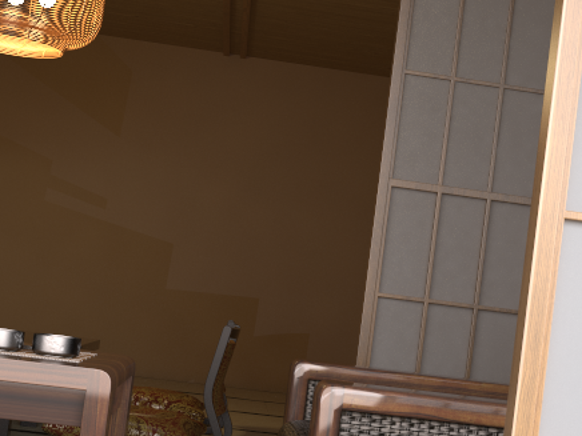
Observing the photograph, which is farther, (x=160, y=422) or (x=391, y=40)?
(x=391, y=40)

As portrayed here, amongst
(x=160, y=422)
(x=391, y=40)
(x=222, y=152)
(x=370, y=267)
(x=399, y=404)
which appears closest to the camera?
(x=399, y=404)

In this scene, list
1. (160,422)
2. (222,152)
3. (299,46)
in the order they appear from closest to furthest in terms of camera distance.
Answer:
(160,422), (299,46), (222,152)

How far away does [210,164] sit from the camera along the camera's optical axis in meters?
9.01

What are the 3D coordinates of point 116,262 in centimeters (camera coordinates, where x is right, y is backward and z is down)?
(-129, -892, 33)

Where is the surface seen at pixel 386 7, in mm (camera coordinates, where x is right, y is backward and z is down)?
(574, -7129, -1257)

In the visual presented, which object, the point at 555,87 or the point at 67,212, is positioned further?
the point at 67,212

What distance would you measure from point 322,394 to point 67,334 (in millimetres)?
7221

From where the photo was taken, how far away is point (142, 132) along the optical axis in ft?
29.5

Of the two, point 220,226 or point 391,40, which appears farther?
point 220,226

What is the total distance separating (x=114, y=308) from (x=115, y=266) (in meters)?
0.32

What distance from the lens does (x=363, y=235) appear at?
29.6ft

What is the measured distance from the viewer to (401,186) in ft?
10.1

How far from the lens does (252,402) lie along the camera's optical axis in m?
7.80

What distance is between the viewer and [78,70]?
9.01 metres

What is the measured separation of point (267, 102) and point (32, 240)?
2.03m

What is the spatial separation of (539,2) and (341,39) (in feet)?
14.6

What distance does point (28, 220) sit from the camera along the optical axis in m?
8.91

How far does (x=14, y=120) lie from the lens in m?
8.95

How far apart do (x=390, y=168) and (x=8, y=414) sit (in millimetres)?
1397

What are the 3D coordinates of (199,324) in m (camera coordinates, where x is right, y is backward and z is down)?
(-0.68, -8.92, 0.80)

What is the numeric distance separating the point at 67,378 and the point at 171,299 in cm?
698

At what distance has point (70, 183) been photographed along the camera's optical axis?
352 inches
